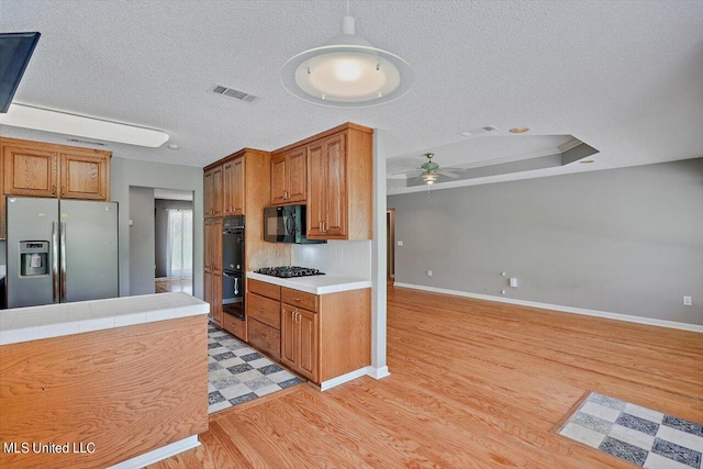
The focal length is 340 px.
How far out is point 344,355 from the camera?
3.02m

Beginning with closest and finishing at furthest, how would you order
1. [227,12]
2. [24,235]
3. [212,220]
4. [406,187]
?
[227,12] → [24,235] → [212,220] → [406,187]

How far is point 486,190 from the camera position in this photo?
6793mm

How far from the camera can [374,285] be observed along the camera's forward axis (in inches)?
126

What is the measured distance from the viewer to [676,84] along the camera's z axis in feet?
7.39

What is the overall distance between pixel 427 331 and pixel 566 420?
2311mm

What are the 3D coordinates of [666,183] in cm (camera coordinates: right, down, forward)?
(447, -72, 482)

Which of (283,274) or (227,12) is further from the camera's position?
(283,274)

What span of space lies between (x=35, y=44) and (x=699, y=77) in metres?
3.79

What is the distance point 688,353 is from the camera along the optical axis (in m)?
3.80

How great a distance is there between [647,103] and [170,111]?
12.2ft

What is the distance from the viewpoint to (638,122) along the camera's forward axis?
301 cm

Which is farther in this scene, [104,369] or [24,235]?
[24,235]

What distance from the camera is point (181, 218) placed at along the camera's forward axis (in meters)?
9.54

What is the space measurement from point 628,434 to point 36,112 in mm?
4921

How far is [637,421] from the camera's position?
244 centimetres

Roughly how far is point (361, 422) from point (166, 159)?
4066mm

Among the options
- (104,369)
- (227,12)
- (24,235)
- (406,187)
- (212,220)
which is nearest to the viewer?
(227,12)

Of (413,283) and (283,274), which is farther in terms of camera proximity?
(413,283)

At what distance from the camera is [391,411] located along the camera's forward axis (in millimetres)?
2553

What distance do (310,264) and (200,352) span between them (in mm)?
2094

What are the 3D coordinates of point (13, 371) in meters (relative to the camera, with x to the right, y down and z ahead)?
(-1.59, 0.65, 1.60)

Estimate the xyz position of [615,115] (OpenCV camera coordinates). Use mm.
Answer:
(2200, -988, 2824)
